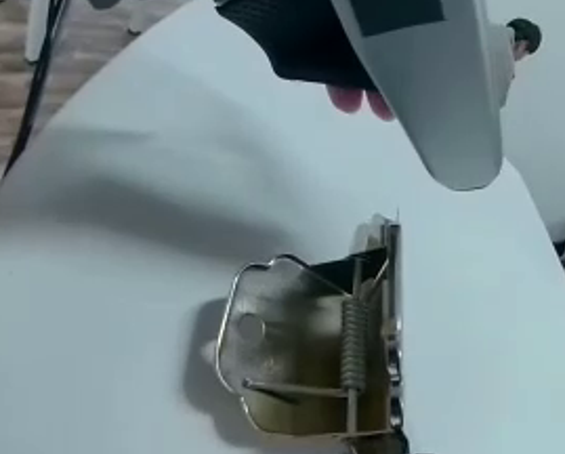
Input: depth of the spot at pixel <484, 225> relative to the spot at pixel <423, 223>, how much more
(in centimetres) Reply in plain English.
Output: The spot at pixel <484, 225> is farther by 6.0 cm.
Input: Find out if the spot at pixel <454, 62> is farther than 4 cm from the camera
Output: Yes
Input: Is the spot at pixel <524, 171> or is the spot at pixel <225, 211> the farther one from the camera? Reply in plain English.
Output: The spot at pixel <524, 171>, it's more distant.
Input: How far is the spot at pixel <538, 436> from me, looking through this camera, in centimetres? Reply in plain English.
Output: Approximately 16.2 cm.
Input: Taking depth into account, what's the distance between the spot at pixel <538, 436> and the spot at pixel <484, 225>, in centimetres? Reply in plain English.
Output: Close to 25.0 cm.
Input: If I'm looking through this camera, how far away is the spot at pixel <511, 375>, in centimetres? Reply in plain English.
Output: Roughly 19.5 cm from the viewpoint.
